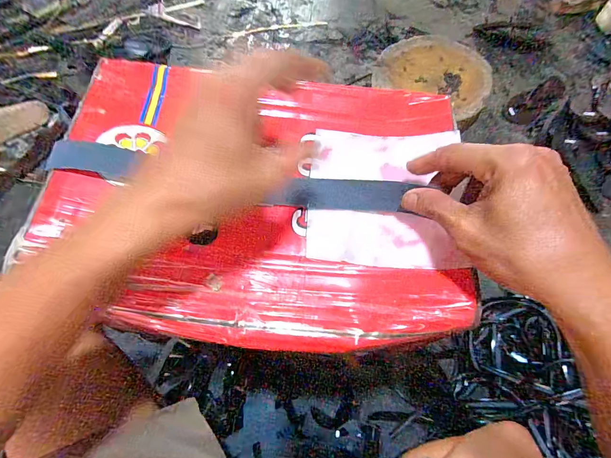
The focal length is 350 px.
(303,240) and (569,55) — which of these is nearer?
(303,240)

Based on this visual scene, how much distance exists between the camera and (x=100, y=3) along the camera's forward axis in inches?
44.71

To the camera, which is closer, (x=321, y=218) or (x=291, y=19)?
(x=321, y=218)

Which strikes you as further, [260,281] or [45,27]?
[45,27]

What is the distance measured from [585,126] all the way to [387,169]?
3.233 ft

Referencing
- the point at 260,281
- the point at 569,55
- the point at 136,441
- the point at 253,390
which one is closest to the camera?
the point at 260,281

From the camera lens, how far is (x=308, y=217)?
31.2 centimetres

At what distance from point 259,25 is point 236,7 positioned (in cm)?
12.6

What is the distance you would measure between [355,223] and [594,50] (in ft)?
4.436

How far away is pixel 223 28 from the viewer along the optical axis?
1160 mm

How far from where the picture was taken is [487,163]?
0.720 feet

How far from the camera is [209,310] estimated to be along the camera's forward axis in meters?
0.270

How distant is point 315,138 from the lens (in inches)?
13.32

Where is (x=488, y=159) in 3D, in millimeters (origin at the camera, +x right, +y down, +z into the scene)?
(114, -44, 219)

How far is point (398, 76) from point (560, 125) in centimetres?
49.0

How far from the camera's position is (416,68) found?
1044 mm

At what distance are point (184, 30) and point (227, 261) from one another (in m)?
1.101

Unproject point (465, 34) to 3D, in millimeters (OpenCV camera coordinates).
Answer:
(567, -692, 1241)

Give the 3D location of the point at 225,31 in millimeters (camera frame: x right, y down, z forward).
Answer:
(-266, -656, 1153)

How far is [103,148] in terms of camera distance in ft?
0.966

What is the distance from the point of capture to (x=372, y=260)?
293 mm

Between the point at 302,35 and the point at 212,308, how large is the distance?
117.2 centimetres

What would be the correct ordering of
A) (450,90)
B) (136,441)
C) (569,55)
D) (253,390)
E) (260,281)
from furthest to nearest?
(569,55)
(450,90)
(253,390)
(136,441)
(260,281)
